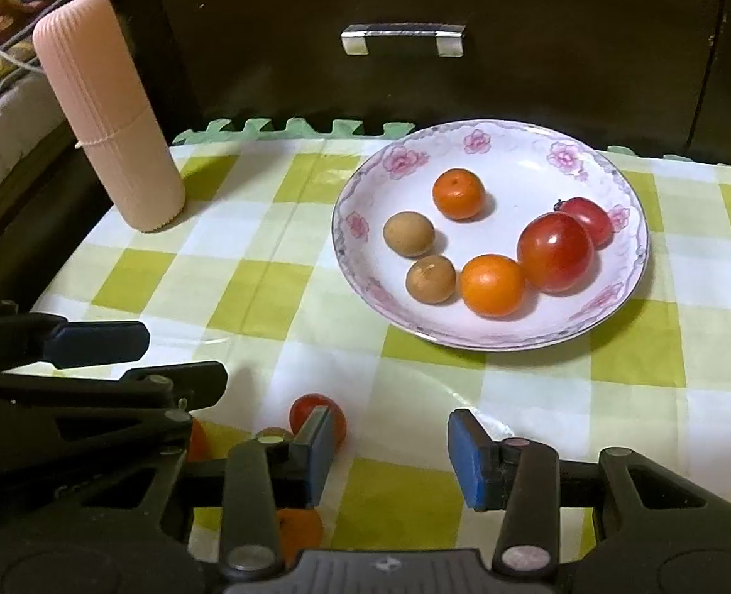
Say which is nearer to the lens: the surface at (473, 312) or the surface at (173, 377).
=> the surface at (173, 377)
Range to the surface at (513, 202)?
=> 29.0 cm
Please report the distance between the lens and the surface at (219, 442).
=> 23.2 cm
